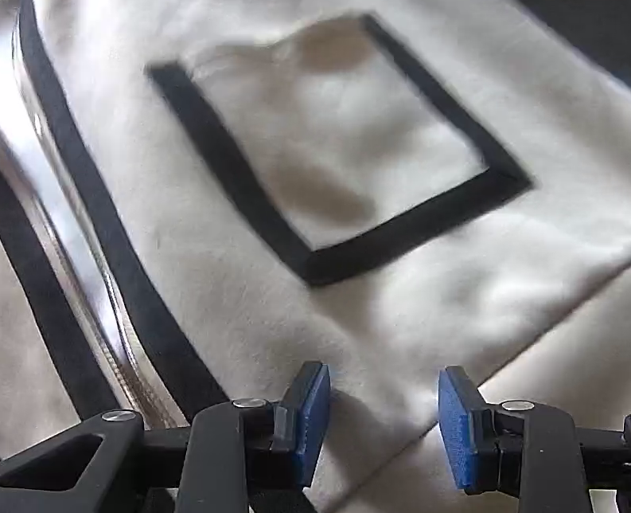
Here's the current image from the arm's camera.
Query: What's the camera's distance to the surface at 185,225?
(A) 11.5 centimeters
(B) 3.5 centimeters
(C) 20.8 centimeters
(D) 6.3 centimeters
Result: (C) 20.8 centimeters
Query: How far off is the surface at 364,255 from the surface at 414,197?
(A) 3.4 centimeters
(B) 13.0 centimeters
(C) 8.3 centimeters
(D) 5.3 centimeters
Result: (A) 3.4 centimeters
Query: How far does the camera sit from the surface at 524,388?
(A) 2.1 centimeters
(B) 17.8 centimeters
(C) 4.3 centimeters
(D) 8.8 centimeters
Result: (B) 17.8 centimeters
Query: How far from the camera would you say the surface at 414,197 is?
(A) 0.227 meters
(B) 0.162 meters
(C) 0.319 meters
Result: (A) 0.227 meters
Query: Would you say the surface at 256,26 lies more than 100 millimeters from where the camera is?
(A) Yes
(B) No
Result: (A) Yes
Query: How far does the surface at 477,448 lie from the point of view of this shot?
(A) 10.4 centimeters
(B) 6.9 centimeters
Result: (A) 10.4 centimeters
